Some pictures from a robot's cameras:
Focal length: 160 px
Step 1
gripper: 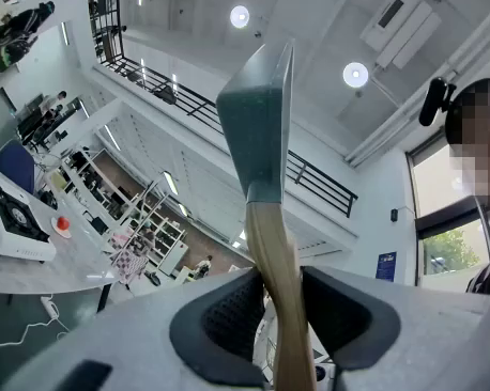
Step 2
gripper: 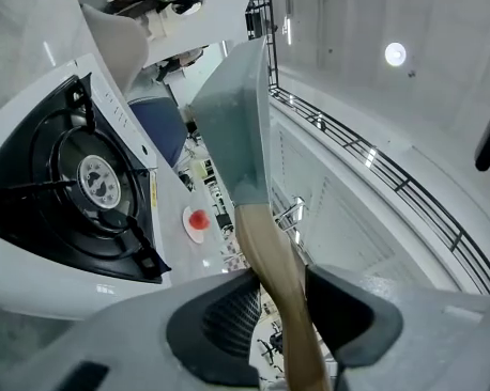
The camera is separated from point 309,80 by 5.11 meters.
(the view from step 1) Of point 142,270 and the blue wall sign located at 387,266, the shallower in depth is the blue wall sign located at 387,266.
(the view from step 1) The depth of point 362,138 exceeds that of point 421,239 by 1.93 meters.
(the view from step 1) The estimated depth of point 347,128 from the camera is 3.33 meters.
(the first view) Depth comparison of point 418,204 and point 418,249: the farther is point 418,204.
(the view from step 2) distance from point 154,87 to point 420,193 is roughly 7.30 meters
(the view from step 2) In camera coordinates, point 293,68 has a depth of 5.78 meters.
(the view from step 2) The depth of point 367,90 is 3.23 meters.
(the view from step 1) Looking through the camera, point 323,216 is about 2.41 meters away.
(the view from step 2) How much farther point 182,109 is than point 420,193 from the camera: 3.95 meters.
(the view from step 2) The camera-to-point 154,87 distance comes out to 4.47 meters.
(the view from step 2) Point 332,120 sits 3.21 meters from the camera.
